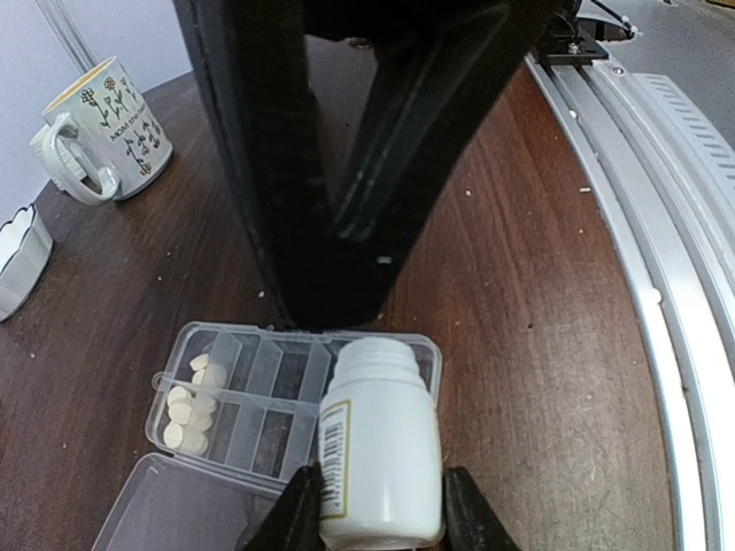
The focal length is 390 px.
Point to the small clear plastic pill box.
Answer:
[286,377]

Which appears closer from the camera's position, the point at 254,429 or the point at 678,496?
the point at 678,496

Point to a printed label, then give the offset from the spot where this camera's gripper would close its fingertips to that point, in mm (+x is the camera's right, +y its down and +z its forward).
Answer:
[334,459], offset (-11, -13, -9)

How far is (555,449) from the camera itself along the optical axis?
0.127m

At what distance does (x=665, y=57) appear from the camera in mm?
262

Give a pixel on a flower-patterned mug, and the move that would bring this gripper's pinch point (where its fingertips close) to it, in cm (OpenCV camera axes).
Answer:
[103,126], offset (-23.3, -18.9, 15.8)

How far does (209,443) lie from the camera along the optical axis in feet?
0.505

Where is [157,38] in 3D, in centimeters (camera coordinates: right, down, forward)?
(-40.4, -45.7, 52.9)

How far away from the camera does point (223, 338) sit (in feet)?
0.604

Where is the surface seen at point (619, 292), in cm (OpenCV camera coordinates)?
(11.1, 0.2, 15.5)

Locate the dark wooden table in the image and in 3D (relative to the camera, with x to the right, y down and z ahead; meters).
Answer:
(517,299), at (0.063, 0.005, 0.166)

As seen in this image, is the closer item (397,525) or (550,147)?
(397,525)

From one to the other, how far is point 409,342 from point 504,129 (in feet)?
0.553

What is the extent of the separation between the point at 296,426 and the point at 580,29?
1.413 feet

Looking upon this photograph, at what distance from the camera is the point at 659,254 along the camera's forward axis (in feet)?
0.522

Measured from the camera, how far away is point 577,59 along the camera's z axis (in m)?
0.270

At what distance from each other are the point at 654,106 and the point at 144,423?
397mm

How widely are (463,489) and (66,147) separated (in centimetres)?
36.2

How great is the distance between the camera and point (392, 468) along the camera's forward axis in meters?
0.079

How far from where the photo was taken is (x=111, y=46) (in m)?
0.528

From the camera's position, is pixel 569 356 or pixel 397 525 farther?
pixel 569 356
